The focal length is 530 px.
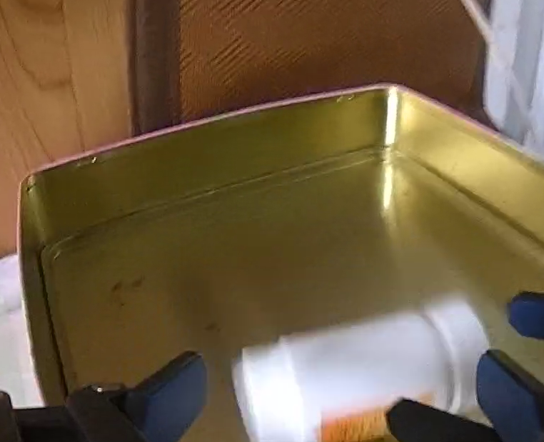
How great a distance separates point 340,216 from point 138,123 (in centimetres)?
16.5

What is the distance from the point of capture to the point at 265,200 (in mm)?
411

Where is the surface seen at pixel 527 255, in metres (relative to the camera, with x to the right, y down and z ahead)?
(0.173, 0.023, 0.334)

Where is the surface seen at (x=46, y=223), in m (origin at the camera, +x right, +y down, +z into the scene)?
(-0.159, 0.001, 0.350)

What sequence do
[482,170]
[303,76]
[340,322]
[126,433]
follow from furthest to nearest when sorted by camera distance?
1. [303,76]
2. [482,170]
3. [340,322]
4. [126,433]

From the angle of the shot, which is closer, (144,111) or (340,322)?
(340,322)

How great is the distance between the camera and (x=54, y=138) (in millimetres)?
362

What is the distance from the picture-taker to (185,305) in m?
0.320

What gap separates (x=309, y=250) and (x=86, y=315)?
15.4cm

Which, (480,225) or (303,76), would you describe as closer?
(480,225)

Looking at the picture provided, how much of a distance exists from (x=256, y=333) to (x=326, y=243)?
0.096 metres

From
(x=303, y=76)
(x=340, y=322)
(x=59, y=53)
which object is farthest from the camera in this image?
(x=303, y=76)

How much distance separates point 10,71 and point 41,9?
4.6 centimetres

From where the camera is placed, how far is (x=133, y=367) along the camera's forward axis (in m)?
0.276

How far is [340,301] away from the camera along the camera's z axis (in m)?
0.317

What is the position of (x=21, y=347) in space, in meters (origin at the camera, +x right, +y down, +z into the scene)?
(-0.154, 0.074, 0.292)

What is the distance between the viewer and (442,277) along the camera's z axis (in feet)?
1.080

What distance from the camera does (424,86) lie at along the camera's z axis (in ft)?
1.625

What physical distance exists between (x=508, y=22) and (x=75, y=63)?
16.55 inches

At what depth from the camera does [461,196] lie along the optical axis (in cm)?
39.3

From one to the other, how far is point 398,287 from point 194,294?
0.417 feet

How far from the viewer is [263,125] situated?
0.399m

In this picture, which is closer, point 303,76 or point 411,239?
point 411,239
